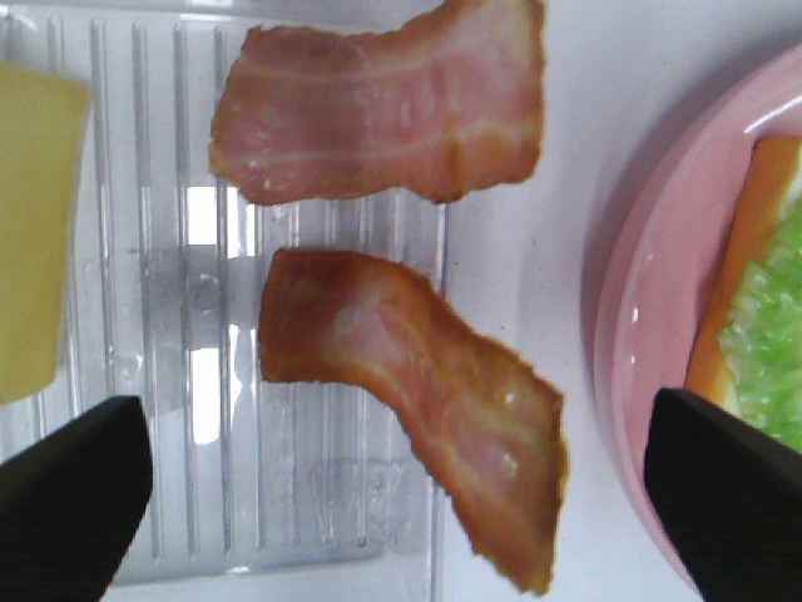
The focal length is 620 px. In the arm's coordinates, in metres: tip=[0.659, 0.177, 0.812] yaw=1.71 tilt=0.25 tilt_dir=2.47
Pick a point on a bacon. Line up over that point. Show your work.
Bacon: at (414, 401)
Spot straight below the gripper: (354, 337)
Gap right in the picture: about 0.013 m
Gap up in the picture: about -0.011 m
Picture right, in the arm's axes = (cos(yaw), sin(yaw)) = (cos(1.71), sin(1.71)) = (-0.139, 0.990)
Picture up, in the arm's axes = (-sin(yaw), cos(yaw)) = (-0.990, -0.139)
Move = gap right * picture right + gap up * picture up = 0.013 * (-0.139, 0.990) + (-0.011) * (-0.990, -0.139) = (0.009, 0.014) m
Target = tip + move = (0.659, 0.177) + (0.009, 0.014) = (0.668, 0.191) m
Distance to move = sqrt(0.009^2 + 0.014^2) = 0.017 m
Lined up before the move (within 0.02 m)? 0.017 < 0.02, so yes
